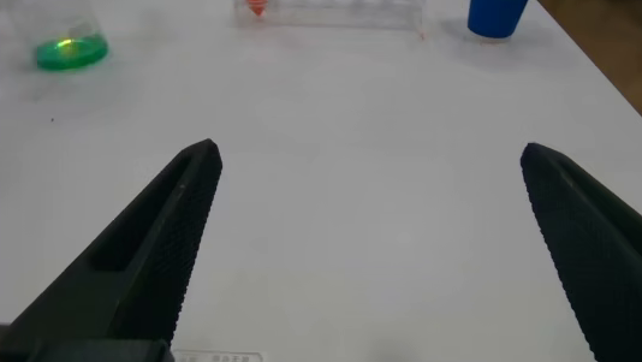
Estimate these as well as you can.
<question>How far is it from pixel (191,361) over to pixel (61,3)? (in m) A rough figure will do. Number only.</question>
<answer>0.37</answer>
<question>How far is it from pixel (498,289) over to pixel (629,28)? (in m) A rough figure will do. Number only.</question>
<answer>2.70</answer>
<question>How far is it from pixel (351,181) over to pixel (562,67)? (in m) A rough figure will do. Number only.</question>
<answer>0.31</answer>
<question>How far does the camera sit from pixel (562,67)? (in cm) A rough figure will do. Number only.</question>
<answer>43</answer>
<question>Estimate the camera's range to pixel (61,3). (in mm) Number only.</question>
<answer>387</answer>
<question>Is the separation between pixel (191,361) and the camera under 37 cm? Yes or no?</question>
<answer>yes</answer>
